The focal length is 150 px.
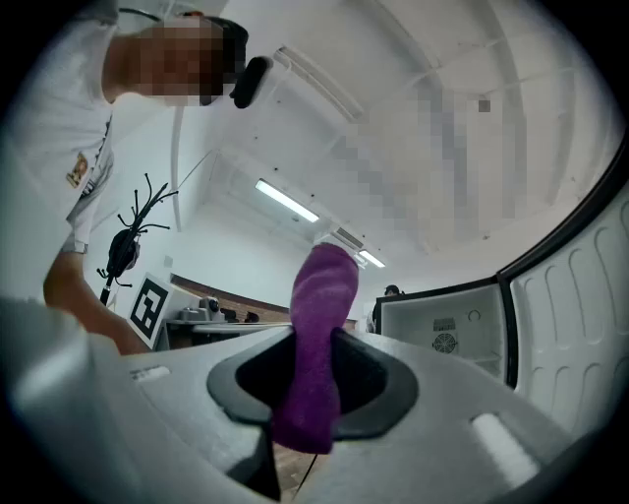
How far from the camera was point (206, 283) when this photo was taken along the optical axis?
2.46 meters

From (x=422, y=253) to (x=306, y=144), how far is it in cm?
449.4

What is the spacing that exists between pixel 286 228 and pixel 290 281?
4.327ft

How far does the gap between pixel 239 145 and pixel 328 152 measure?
5.021 ft

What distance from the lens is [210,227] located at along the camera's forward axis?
8.977 feet

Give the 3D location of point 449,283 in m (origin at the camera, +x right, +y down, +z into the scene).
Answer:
(3.912, 0.941, 3.440)

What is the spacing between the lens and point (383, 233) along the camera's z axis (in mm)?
3686

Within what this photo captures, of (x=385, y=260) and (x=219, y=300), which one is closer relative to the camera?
(x=219, y=300)

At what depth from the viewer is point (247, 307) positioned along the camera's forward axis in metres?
2.91

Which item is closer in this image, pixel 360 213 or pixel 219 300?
pixel 219 300

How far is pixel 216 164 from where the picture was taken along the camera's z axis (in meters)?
2.19

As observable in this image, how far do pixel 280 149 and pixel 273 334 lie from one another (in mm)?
2765

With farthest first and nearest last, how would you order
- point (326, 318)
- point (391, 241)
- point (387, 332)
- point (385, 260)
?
point (385, 260)
point (391, 241)
point (387, 332)
point (326, 318)

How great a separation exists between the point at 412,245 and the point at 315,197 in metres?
3.13

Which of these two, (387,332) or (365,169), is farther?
(365,169)

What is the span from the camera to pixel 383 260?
4.63 m

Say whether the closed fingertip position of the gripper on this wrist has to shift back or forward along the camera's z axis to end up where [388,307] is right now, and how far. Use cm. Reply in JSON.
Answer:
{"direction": "forward", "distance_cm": 39.1}

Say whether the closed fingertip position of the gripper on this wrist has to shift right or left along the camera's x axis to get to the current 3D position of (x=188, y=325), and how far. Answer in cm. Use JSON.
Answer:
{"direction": "left", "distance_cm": 11.8}

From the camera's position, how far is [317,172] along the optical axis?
2492 mm

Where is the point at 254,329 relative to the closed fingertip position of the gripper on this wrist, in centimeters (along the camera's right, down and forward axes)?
(-5.4, 2.4, 2.4)

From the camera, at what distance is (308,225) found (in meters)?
3.49

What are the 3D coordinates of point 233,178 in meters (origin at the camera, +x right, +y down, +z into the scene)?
(-1.577, -1.380, 2.472)

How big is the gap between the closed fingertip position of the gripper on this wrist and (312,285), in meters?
0.03

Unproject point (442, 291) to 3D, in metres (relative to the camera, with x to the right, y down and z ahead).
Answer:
(0.387, 0.125, 0.365)

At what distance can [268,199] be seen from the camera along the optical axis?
9.451ft

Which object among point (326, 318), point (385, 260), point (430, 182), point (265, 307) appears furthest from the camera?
point (385, 260)

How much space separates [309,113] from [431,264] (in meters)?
5.03
